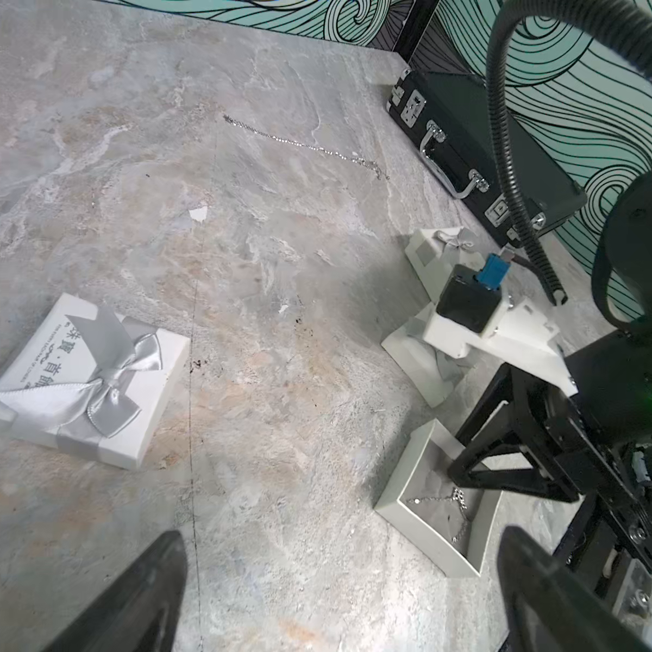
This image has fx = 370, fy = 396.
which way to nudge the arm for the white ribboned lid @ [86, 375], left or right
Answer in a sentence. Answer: For the white ribboned lid @ [86, 375], it's left.
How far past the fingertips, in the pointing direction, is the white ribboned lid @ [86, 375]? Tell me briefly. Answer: About 10.3 cm along the axis.
